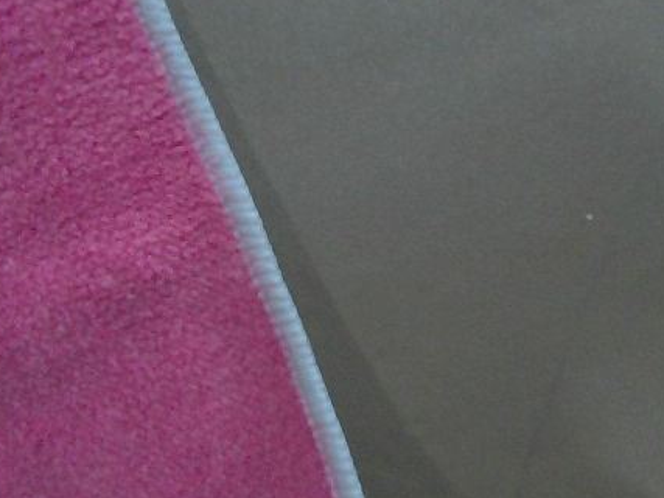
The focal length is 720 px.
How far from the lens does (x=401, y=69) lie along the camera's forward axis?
0.15 meters

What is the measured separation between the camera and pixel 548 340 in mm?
153

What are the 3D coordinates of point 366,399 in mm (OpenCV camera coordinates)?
(7, 32, 156)

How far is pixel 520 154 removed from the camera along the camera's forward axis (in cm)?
15.1

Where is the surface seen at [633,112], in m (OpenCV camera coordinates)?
(0.064, -0.029, 0.149)

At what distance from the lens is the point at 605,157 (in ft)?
0.49

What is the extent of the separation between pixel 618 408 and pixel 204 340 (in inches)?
3.53

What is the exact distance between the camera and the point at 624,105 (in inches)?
5.88

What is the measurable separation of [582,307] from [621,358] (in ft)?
0.04

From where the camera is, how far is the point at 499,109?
0.15 metres

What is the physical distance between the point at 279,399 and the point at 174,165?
5.5 cm

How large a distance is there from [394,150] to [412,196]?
0.035 ft

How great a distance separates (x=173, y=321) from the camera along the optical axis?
15.7 centimetres

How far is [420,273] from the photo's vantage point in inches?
6.07

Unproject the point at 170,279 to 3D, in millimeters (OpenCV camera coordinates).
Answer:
(-35, 6, 156)

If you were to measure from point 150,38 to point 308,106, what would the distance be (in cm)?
3.7

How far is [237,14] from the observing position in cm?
15.5
